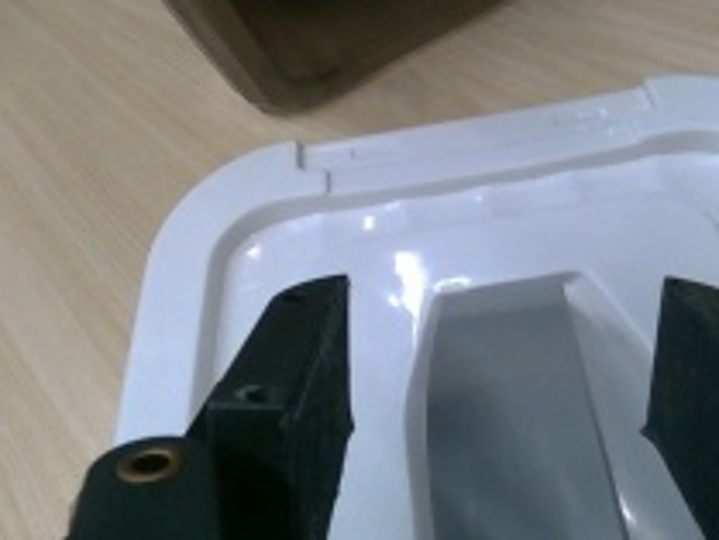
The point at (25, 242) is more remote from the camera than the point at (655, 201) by 91 mm.
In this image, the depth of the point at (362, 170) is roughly 191 mm.
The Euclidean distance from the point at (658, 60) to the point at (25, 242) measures 217 mm.
